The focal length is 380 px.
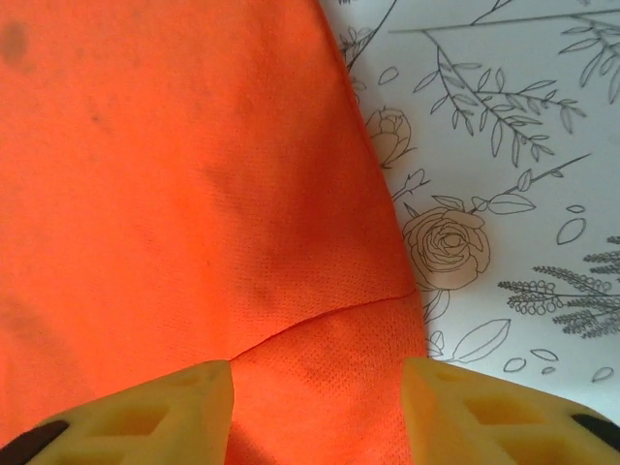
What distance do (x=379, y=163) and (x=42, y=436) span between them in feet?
0.348

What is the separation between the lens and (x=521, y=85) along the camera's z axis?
0.345 ft

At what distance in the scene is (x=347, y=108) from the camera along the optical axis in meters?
0.124

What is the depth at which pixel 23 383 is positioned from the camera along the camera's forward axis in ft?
0.666

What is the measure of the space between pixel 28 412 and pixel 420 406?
22.5 centimetres

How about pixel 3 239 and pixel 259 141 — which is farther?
pixel 3 239

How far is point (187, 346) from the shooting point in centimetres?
15.9

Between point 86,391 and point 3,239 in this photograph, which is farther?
point 3,239

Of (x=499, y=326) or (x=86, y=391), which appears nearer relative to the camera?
(x=499, y=326)

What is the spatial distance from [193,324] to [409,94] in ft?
0.396

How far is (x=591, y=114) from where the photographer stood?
9.9 centimetres

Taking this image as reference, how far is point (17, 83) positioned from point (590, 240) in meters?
0.260

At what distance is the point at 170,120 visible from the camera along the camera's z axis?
0.512 feet

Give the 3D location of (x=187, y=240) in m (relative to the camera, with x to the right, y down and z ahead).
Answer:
(-0.052, 0.004, 0.156)

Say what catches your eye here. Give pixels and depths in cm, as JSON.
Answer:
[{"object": "orange cloth", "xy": [174, 195], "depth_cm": 15.7}]

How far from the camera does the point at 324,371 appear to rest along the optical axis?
0.125 m

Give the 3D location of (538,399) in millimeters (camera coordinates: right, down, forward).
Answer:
(41, 31, 69)

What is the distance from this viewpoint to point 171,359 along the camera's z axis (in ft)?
0.535
